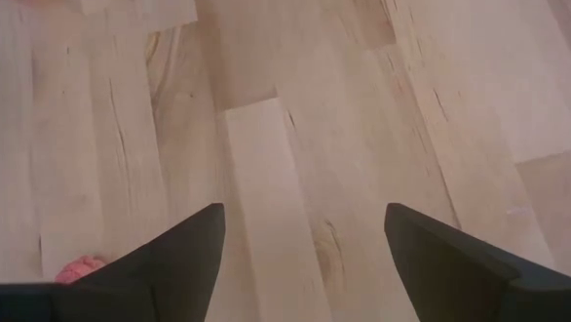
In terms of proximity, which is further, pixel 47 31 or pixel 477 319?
pixel 47 31

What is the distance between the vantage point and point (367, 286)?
0.198 m

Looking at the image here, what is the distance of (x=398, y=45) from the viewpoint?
23.0cm

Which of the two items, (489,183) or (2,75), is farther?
(2,75)

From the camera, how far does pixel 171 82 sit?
0.237 meters

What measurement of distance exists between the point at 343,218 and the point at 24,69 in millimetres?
276

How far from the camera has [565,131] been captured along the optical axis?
21.0 centimetres

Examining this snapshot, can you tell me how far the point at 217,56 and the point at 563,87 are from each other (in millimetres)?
243

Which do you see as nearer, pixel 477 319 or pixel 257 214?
pixel 477 319

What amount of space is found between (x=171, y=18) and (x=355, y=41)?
0.146 m

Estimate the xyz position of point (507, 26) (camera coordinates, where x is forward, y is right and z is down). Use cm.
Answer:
(22.7, 15.9, -9.6)

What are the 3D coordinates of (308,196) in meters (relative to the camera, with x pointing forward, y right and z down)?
(0.212, 0.015, 0.024)

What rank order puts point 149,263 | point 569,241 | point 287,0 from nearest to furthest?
point 149,263
point 569,241
point 287,0

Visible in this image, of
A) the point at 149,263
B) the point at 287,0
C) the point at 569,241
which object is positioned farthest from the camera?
the point at 287,0

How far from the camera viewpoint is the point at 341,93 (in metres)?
0.225

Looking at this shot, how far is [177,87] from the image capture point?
0.235 m

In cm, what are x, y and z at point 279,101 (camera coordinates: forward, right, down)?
(22.7, -0.5, -4.2)

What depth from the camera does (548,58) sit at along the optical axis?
0.220m

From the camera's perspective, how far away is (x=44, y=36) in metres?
0.255

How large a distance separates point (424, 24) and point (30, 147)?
0.309 metres

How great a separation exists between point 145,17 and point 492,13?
0.866 ft

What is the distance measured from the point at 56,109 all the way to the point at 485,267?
0.287m

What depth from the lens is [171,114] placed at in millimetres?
231
